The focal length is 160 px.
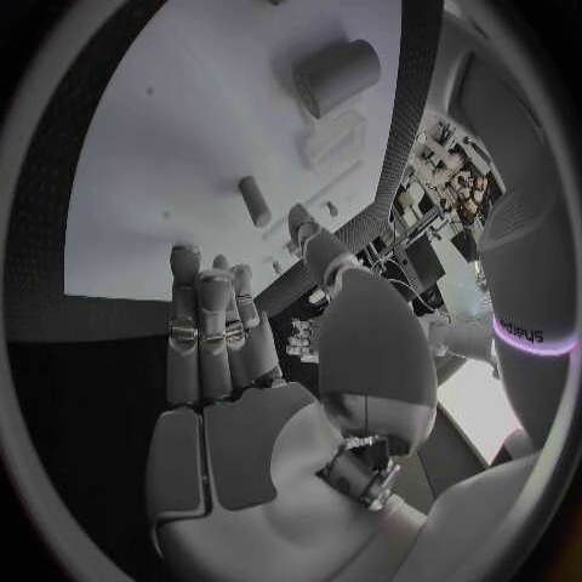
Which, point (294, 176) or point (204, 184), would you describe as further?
point (294, 176)

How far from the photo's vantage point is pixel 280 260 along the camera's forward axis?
329 millimetres

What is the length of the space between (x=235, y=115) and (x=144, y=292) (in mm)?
202

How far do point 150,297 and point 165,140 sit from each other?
18.1 cm

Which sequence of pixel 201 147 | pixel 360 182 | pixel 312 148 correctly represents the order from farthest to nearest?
pixel 360 182 → pixel 312 148 → pixel 201 147

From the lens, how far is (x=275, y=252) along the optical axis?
29.5cm

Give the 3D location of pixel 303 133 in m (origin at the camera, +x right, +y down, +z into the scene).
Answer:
(0.017, -0.122, 0.131)

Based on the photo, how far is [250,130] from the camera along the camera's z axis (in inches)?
4.10

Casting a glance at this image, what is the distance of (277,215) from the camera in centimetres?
21.2

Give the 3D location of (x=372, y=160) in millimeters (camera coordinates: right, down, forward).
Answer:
(141, -169, 212)

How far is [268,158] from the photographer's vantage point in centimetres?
13.5

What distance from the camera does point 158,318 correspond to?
240 millimetres

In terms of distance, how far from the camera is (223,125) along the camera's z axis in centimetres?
8.9

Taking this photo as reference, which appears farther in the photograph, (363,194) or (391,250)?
(391,250)

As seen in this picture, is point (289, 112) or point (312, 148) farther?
point (312, 148)

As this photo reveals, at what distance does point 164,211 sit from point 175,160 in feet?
0.131

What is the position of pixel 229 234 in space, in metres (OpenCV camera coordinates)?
(-0.070, -0.053, 0.186)

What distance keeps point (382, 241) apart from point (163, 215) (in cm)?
226.8

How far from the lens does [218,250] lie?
0.647 ft

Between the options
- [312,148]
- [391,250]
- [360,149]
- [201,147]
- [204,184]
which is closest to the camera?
[201,147]

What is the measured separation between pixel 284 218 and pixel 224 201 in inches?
4.04

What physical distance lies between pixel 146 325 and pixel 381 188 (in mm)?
540

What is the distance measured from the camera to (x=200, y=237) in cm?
16.0
